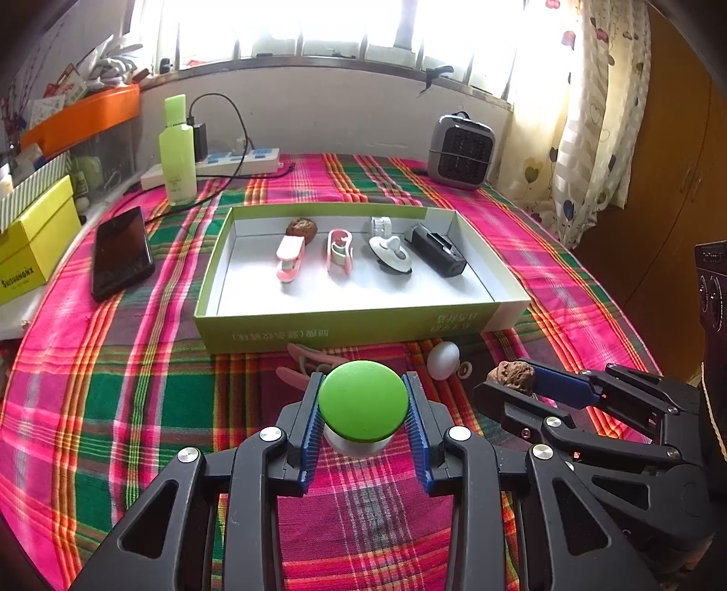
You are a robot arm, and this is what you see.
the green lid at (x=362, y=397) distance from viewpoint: 9.7 centimetres
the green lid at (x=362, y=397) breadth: 3.2 centimetres
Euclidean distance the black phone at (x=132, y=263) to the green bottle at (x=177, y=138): 17.5 centimetres
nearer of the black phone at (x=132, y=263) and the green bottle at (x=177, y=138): The black phone
